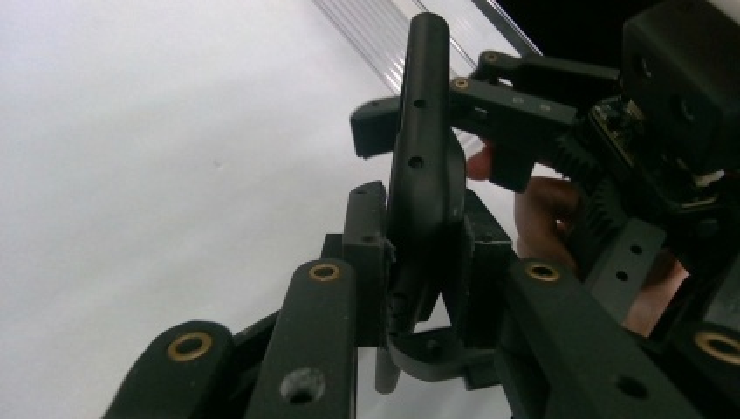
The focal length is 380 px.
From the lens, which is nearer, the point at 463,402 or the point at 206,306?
the point at 206,306

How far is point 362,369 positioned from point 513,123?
159 millimetres

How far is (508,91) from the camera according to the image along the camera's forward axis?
0.16 meters

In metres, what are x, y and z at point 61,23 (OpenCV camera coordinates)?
(-0.186, -0.112, 0.227)

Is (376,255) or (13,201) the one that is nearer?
(376,255)

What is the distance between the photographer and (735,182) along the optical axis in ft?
0.38

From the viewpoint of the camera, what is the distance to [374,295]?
0.254ft

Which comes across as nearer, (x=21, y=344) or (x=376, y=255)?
(x=376, y=255)

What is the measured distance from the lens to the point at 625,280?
0.351ft

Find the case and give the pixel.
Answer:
[428, 157]

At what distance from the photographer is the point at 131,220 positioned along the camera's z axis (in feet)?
0.66

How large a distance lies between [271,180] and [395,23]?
0.23 metres

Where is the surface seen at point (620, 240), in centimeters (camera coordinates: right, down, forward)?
(7.5, 0.9, 11.2)

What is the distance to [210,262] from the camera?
0.21m

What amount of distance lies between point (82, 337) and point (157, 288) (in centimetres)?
3.6

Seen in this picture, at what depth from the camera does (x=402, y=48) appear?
0.36m

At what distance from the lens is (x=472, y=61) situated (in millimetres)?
405

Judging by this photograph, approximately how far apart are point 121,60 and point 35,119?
61 millimetres
